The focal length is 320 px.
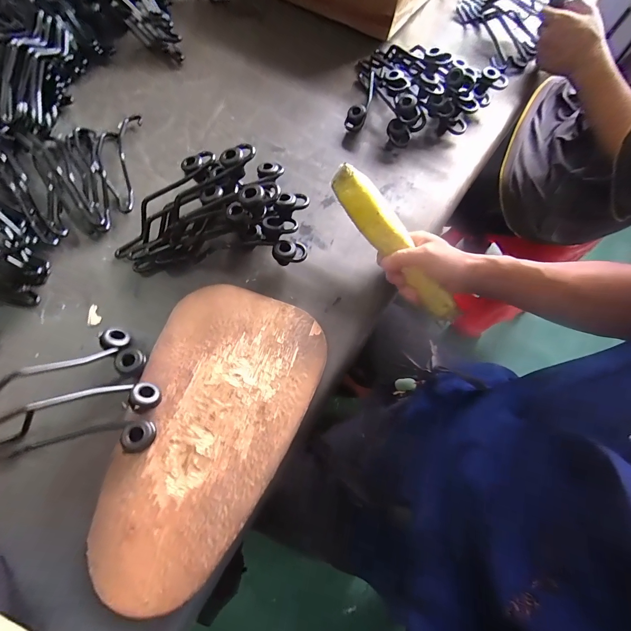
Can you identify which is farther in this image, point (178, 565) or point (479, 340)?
point (479, 340)

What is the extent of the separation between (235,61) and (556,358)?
124.1cm

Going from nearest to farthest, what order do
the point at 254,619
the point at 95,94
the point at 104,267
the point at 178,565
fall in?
the point at 178,565, the point at 104,267, the point at 95,94, the point at 254,619

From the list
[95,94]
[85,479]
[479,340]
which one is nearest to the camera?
[85,479]

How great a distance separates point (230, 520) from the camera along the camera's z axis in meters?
0.345

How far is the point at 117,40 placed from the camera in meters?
0.622

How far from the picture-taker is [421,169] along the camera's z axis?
1.858 ft

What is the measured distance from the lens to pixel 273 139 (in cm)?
57.5

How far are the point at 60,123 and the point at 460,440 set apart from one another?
77.8 cm

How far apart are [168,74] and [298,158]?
12.42 inches

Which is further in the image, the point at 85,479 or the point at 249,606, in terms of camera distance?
the point at 249,606

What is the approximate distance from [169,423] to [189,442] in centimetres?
3.3

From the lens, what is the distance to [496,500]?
0.884ft

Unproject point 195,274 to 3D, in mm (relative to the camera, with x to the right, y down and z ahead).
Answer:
(-176, -60, 477)

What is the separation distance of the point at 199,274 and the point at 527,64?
0.793 meters

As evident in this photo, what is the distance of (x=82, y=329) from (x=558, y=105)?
1.160m

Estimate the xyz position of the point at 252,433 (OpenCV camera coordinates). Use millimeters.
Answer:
(-74, 138, 380)

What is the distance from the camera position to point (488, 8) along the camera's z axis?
0.718 m

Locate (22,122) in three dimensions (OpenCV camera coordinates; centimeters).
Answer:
(-44.0, -28.9, 48.8)

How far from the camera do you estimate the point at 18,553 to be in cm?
34.4

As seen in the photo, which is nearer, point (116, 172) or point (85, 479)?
point (85, 479)

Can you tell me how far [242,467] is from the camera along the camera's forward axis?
367 millimetres

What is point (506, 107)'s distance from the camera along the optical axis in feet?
2.045
